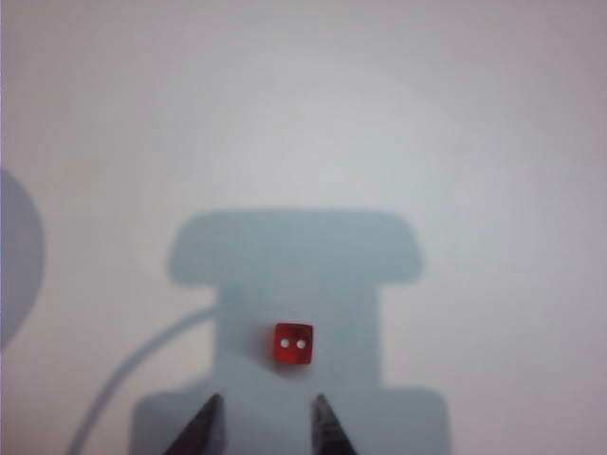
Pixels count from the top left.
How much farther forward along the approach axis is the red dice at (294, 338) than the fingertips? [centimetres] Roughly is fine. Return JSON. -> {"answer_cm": 3}
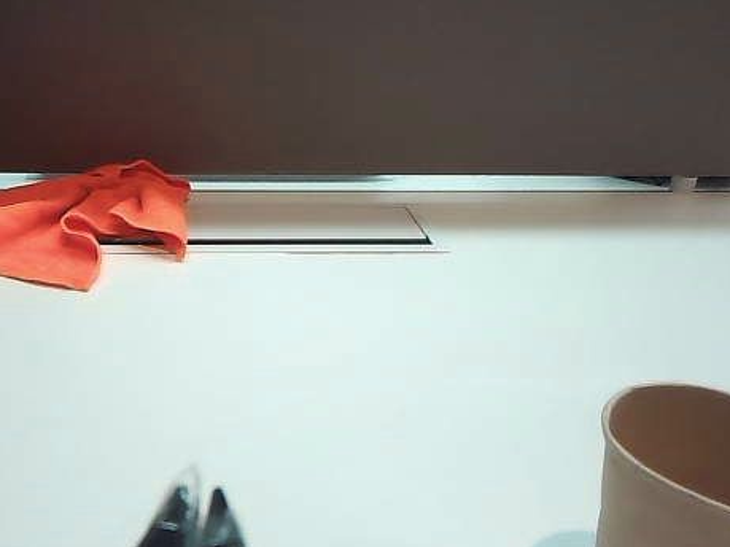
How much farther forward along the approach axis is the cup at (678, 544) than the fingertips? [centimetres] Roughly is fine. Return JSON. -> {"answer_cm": 9}
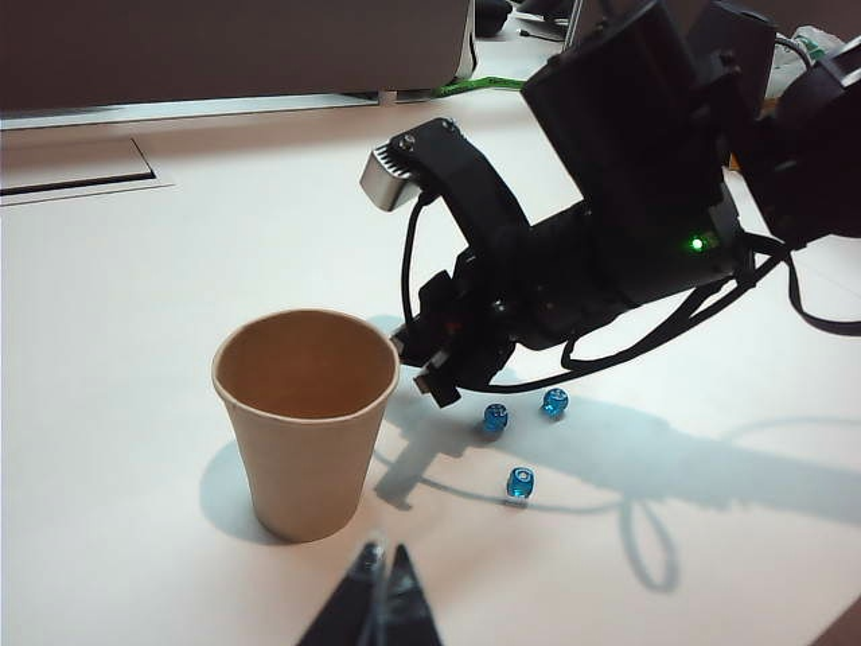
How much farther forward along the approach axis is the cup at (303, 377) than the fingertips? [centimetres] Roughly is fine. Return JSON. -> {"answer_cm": 19}
